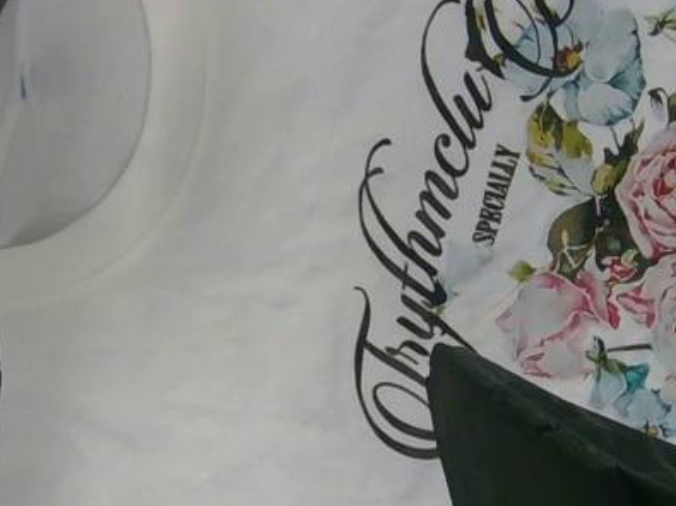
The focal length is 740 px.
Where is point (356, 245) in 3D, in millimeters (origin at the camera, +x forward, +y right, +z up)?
(313, 6, 3)

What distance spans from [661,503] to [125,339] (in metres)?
0.245

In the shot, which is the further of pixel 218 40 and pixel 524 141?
pixel 524 141

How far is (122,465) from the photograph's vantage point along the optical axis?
29.6 cm

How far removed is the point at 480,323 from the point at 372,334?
48 mm

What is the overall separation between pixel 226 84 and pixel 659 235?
20.3cm

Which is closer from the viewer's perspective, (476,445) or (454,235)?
(476,445)

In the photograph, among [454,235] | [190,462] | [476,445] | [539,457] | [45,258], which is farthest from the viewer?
[454,235]

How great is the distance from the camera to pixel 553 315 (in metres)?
0.342

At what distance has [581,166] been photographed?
0.336 metres

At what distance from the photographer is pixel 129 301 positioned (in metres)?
0.289

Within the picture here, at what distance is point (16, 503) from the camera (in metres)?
0.285

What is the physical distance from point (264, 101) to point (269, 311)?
86mm

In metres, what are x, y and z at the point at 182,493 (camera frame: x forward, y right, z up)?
(0.305, -0.066, -0.102)

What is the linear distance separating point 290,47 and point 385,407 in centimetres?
15.7

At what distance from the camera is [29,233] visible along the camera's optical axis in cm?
27.6

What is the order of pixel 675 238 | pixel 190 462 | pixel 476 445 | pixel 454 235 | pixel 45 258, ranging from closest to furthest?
pixel 476 445 → pixel 45 258 → pixel 190 462 → pixel 454 235 → pixel 675 238

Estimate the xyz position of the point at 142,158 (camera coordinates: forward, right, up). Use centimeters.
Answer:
(28.5, -7.8, 3.8)

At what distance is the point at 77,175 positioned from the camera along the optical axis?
27.9 centimetres

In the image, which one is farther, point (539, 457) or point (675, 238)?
point (675, 238)

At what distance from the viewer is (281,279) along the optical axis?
1.004 feet

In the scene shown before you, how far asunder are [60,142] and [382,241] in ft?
0.450

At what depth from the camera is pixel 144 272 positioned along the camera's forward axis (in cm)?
29.0
